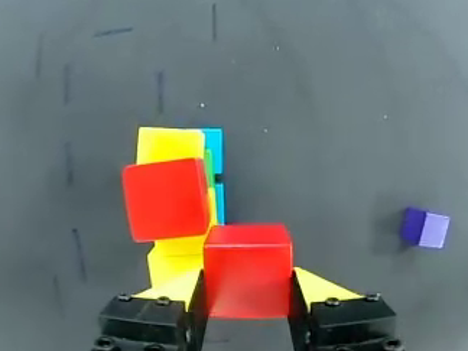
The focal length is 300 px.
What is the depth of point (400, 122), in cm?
24.5
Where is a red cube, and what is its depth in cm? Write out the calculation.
Position in the image: (249, 270)
Edge pixels: (203, 274), (293, 270)
Size in the image = √((293 − 203)² + (274 − 270)²) = 90 px
Physical size ≈ 3.2 cm
Distance from the camera = focal length × physical size ÷ size in the image = 300 × 3.2 ÷ 90 = 10.7 cm
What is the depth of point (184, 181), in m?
0.11
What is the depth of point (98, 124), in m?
0.22
